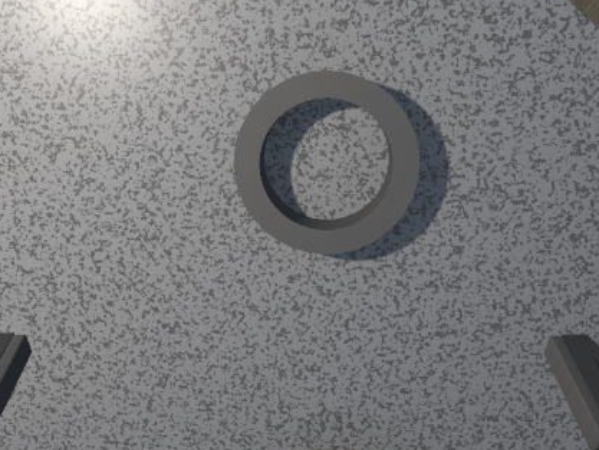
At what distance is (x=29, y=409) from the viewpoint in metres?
0.397

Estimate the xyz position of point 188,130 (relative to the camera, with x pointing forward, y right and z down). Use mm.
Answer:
(337, -68, -59)

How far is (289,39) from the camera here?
1.049 ft

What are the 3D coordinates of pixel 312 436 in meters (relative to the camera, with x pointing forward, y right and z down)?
(0.389, 0.009, 0.144)

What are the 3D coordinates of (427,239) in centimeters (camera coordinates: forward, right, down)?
(34.7, 7.9, 0.8)

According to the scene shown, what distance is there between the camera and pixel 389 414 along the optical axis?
0.381 metres

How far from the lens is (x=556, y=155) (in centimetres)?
32.9

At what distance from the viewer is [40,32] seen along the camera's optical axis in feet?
1.072

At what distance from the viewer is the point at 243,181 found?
320mm

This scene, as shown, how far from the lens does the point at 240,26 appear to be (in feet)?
1.048

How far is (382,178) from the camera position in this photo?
33.9cm

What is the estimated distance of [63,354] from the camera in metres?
0.384
